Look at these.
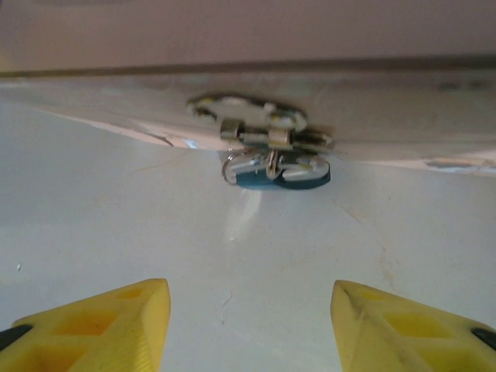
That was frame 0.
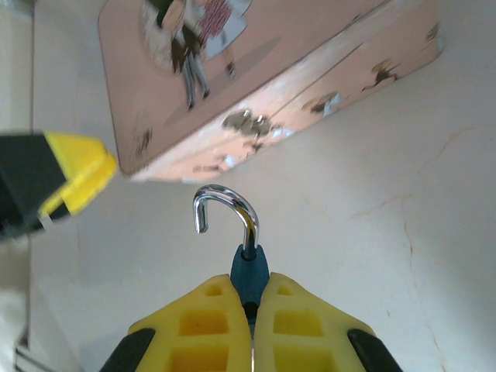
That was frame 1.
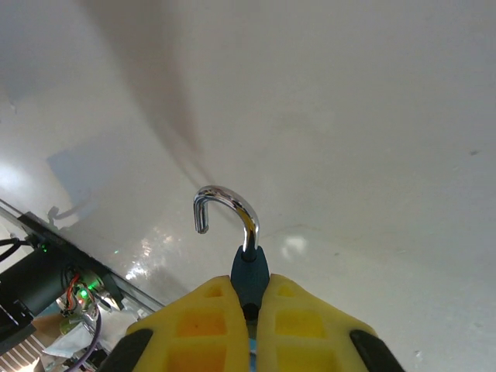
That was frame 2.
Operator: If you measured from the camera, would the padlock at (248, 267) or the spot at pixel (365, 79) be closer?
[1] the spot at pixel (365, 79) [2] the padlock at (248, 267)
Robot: [1] the spot at pixel (365, 79)
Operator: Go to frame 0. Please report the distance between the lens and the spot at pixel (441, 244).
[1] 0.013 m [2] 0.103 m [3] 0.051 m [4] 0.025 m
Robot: [2] 0.103 m
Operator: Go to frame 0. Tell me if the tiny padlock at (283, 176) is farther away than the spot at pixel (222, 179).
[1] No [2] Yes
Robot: [1] No
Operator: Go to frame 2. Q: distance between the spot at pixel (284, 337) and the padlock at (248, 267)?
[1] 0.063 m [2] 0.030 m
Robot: [2] 0.030 m
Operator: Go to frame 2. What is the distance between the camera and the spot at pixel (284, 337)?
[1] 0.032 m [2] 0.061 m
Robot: [2] 0.061 m
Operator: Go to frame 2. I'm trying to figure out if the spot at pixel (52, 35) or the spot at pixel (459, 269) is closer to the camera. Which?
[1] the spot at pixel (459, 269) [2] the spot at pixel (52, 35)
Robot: [1] the spot at pixel (459, 269)
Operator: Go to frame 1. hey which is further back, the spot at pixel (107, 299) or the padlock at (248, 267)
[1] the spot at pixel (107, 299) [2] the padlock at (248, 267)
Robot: [1] the spot at pixel (107, 299)
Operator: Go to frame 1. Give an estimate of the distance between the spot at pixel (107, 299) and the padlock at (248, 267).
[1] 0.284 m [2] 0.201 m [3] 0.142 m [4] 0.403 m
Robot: [4] 0.403 m
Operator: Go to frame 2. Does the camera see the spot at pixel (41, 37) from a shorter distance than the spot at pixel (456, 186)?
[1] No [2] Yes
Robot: [1] No
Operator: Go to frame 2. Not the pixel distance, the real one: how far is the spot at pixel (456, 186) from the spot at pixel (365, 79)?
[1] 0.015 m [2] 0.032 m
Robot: [2] 0.032 m
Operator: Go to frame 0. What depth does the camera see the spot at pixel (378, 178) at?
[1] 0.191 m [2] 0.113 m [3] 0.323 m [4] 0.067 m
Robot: [2] 0.113 m
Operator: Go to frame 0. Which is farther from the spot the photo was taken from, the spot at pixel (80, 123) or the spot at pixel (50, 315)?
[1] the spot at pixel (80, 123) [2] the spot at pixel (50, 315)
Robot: [1] the spot at pixel (80, 123)
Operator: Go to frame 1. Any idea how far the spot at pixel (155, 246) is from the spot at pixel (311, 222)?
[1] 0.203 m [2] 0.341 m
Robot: [1] 0.203 m
